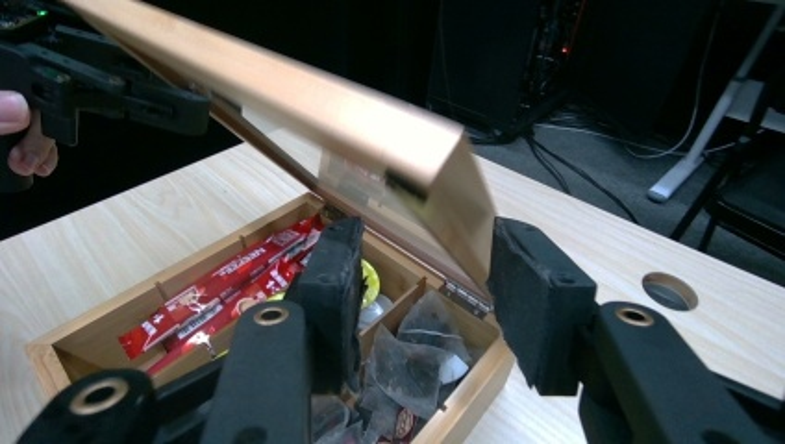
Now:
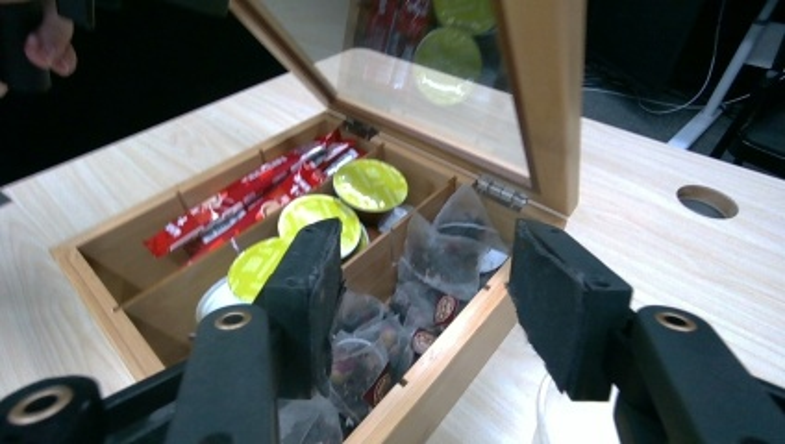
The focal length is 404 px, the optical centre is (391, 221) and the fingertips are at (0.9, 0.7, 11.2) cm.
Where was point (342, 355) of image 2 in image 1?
out of view
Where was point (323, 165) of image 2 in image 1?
[300, 255]
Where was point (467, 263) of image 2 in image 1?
[428, 375]
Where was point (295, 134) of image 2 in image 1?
[275, 218]
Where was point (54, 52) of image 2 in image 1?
[37, 160]
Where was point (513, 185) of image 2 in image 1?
[475, 293]
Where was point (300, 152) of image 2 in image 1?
[279, 242]
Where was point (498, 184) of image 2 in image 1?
[465, 288]
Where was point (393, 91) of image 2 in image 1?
[371, 182]
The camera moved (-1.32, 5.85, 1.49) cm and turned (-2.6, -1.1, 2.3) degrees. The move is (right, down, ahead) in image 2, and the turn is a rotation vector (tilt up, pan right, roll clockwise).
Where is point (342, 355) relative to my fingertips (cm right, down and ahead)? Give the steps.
In image 1: out of view, so can't triangulate
Depth ≈ 20.1 cm
Right of the camera = (x - centre x) × depth / focal length = (342 - 391) × 20.1 / 404 = -2.4 cm
Down from the camera = (y - centre y) × depth / focal length = (355 - 221) × 20.1 / 404 = 6.7 cm
From the fingertips = (right, down, depth) - fingertips = (-2.4, 6.7, 20.1) - (0.9, 0.7, 11.2) = (-3.3, 6.0, 8.9) cm
Is that point where the fingertips would close? no
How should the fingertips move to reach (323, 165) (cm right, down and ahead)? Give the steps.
In image 1: (300, 255)
Lens distortion: small
With the camera's turn undone = (300, 255) rotated by (2.6, 1.1, -2.3) degrees = (309, 240)
Disparity in y = 240 - 165 = 75 px
Pixels from centre = 240 - 221 = 19 px
Depth = (focal length × move down - pixels from centre × move ahead) / disparity = (404 × 5.85 - 19 × 1.49) / 75 = (2363.4 - 28.31) / 75 = 2335.09 / 75 = 31.1 cm
Right of the camera = (x - centre x) × depth / focal length = (323 - 391) × 31.1 / 404 = -5.2 cm
Down from the camera = (y - centre y) × depth / focal length = (165 - 221) × 31.1 / 404 = -4.3 cm
From the fingertips = (right, down, depth) - fingertips = (-5.2, -4.3, 31.1) - (0.9, 0.7, 11.2) = (-6.1, -5.0, 19.9) cm
Is that point where the fingertips would close? no
